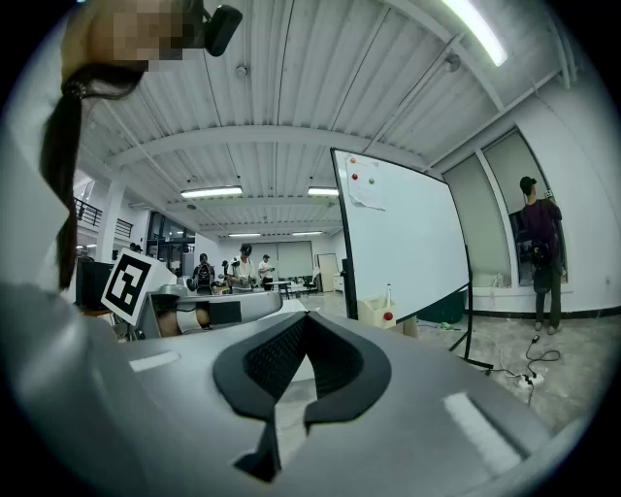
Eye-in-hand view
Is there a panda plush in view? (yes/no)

No

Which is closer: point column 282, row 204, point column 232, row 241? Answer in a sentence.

When point column 282, row 204 and point column 232, row 241 are compared by distance to the camera, the closer is point column 282, row 204.

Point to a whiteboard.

column 403, row 244

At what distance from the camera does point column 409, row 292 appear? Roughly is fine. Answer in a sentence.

The estimated depth of point column 409, row 292 from the camera is 0.6 meters.

